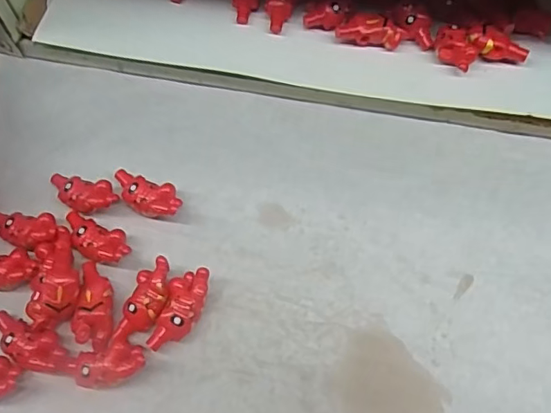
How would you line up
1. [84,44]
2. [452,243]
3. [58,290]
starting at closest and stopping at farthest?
1. [58,290]
2. [452,243]
3. [84,44]

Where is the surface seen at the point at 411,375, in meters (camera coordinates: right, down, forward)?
(0.061, 0.077, 0.243)

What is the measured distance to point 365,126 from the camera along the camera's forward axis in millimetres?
293

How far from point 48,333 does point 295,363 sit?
116mm

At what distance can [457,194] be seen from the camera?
0.279m

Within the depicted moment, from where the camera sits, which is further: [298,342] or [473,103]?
[473,103]

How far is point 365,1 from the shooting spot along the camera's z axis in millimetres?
295

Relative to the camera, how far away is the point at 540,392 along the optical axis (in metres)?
0.239

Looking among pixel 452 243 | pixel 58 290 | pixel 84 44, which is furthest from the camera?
pixel 84 44

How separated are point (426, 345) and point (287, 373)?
0.066 metres

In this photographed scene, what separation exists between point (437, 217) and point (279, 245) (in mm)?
82

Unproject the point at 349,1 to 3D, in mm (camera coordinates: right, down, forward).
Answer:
(41, -114, 295)

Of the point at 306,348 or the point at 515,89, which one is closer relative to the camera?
the point at 306,348

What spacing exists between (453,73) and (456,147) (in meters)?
0.040

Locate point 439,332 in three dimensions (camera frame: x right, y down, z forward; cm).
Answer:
(7.6, 5.9, 25.0)

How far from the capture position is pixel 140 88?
0.302m

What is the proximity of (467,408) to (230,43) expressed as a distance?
0.222 metres

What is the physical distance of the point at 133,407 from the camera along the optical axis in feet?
0.771

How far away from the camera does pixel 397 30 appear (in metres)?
0.288

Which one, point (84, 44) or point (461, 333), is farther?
point (84, 44)

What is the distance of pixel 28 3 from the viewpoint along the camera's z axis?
11.56 inches

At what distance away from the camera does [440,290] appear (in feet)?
0.846

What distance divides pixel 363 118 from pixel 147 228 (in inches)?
5.22
